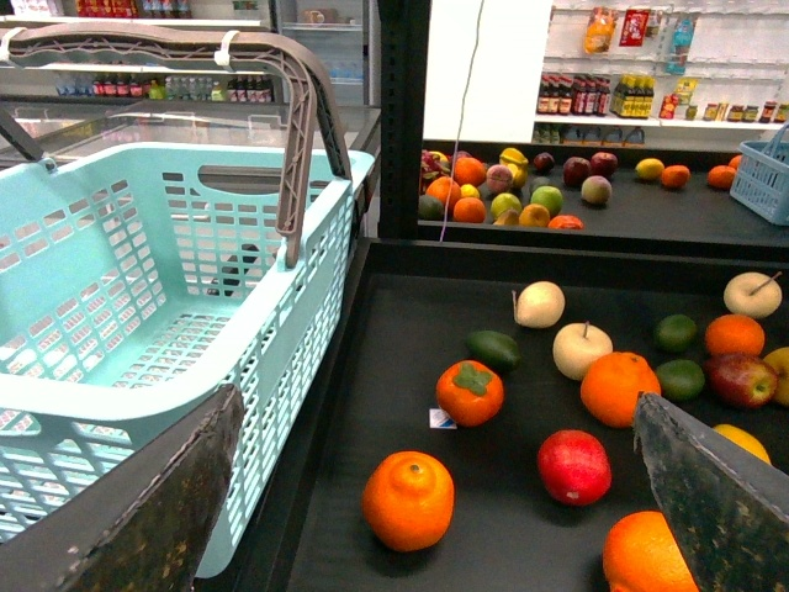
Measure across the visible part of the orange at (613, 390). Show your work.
Actual size ≈ 9.4 cm
Endpoints: (593, 413), (643, 359)
Apparent size = √((643 - 593)² + (413 - 359)²) = 74 px
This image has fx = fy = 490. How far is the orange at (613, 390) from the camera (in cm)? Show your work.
Depth = focal length × actual size / apparent size = 490 × 9.4 / 74 = 62.2 cm
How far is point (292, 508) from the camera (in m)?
0.45
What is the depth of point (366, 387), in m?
0.69
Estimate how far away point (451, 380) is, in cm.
63.5
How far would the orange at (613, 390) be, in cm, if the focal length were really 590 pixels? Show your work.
Depth = focal length × actual size / apparent size = 590 × 9.4 / 74 = 74.9 cm
